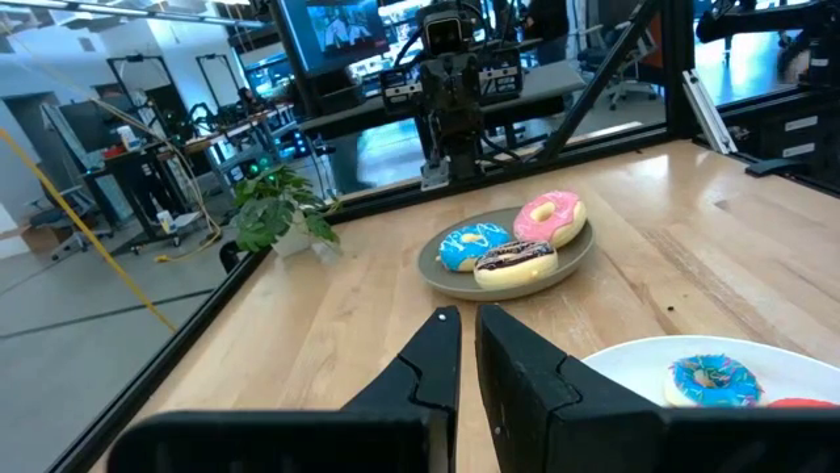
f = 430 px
end effector approach distance the white plate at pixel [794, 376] (millimeters):
101
the blue iced sprinkled donut at pixel [715, 382] distance from fingertips (millimeters):
224
the white plate lateral displacement from the jaws (millimeters):
199 to the right
